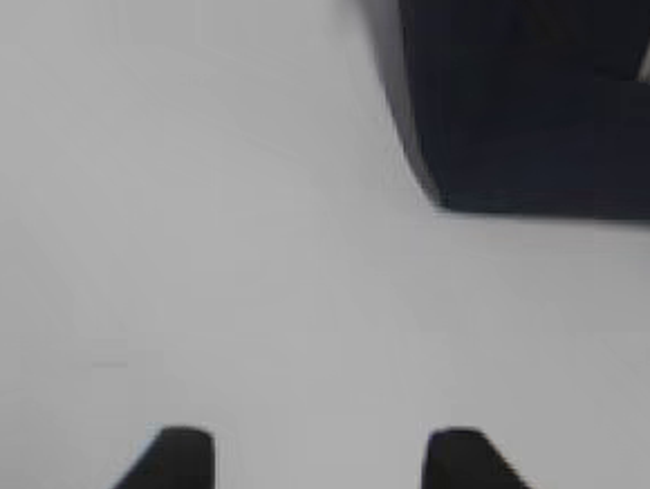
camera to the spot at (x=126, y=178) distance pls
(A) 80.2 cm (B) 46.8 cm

B

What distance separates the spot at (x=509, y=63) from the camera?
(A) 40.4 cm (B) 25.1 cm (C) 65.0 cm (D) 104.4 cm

A

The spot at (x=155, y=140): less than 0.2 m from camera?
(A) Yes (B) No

B

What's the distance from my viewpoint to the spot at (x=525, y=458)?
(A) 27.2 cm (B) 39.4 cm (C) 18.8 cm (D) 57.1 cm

B

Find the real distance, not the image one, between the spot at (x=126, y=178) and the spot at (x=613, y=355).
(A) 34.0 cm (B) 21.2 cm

B

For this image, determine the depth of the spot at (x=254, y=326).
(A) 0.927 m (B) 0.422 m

B

